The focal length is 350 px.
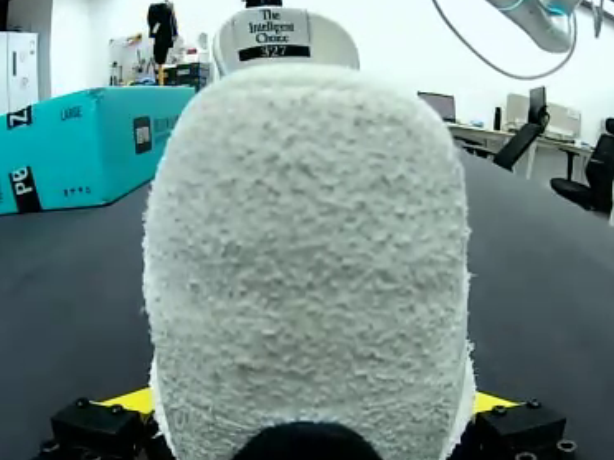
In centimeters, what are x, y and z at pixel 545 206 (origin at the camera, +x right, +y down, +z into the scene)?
(34.3, -3.9, 41.8)

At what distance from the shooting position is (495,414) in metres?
0.065

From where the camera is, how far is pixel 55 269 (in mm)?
242

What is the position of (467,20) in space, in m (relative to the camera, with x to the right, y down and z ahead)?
(1.556, -2.091, 2.711)

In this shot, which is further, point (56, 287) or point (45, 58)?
point (45, 58)

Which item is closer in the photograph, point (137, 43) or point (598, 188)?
point (598, 188)

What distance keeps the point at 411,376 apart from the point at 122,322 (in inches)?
7.25

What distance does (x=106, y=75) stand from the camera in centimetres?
299.3

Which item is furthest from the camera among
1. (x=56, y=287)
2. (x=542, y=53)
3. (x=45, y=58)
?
(x=542, y=53)

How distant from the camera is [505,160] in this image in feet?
6.703

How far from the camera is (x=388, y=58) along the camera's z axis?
2.882 meters

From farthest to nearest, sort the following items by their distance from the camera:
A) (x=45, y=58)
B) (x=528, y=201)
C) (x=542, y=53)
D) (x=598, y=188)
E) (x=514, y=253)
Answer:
(x=542, y=53) > (x=45, y=58) > (x=598, y=188) > (x=528, y=201) > (x=514, y=253)

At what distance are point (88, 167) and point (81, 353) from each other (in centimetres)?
31.9

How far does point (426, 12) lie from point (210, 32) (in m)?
2.051

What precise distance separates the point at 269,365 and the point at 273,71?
0.046m

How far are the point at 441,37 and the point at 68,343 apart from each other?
353.9 centimetres

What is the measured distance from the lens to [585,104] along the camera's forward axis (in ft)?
9.474

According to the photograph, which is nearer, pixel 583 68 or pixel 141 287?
pixel 141 287

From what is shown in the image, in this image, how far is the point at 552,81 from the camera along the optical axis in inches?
112.10

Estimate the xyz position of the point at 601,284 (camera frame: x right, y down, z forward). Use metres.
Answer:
(0.250, 0.041, 0.215)

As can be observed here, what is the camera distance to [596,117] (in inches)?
114.91

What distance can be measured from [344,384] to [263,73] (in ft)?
0.169

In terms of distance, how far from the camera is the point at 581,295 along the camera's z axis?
20.2 centimetres
